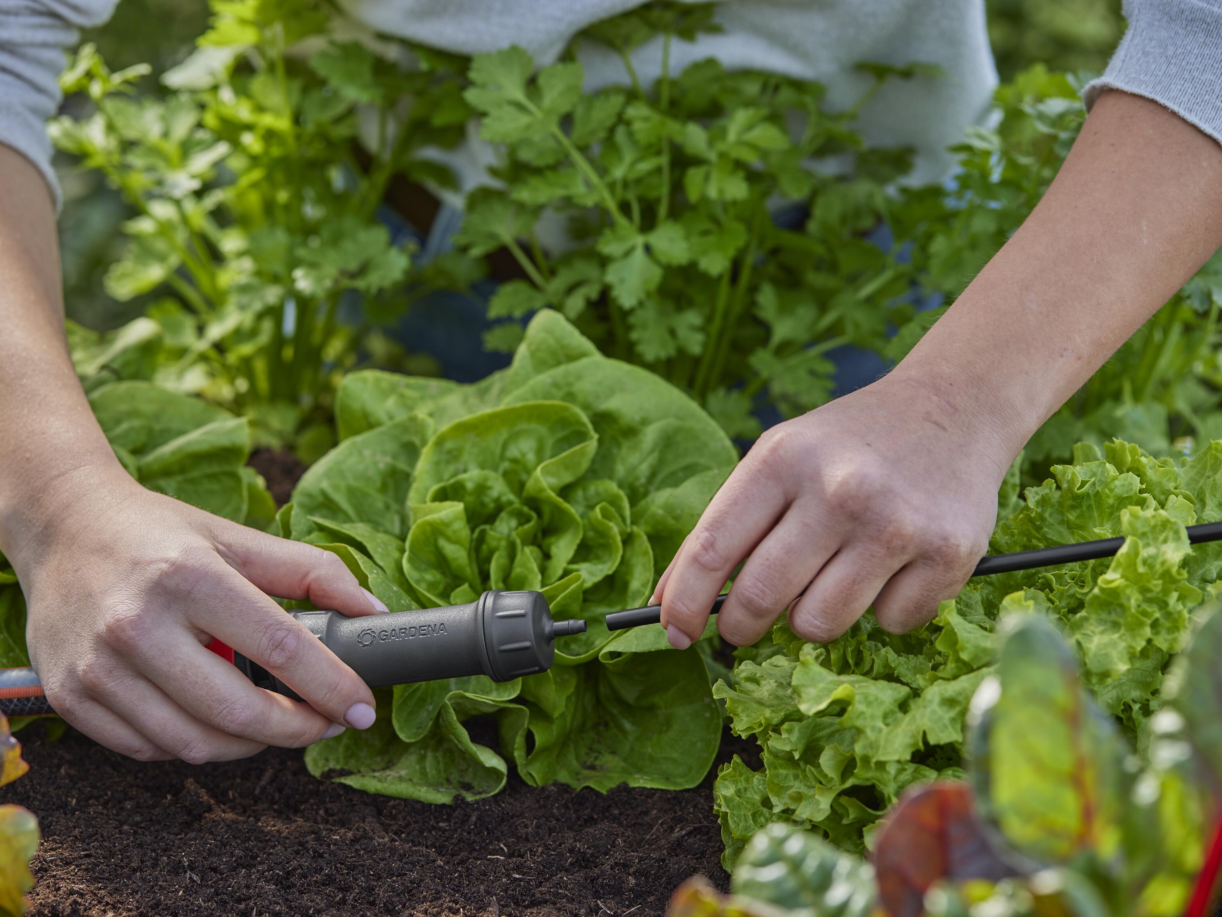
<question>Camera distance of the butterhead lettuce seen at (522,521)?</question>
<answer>64.8 centimetres</answer>
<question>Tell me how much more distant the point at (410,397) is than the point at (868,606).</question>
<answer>19.7 centimetres</answer>
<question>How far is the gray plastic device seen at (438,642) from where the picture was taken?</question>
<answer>54.4 centimetres</answer>
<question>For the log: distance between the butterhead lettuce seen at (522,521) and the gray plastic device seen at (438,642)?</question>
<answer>11.6 centimetres</answer>
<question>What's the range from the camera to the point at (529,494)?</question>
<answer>64.3 centimetres</answer>
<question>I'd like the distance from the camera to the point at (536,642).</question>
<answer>54.1 centimetres</answer>
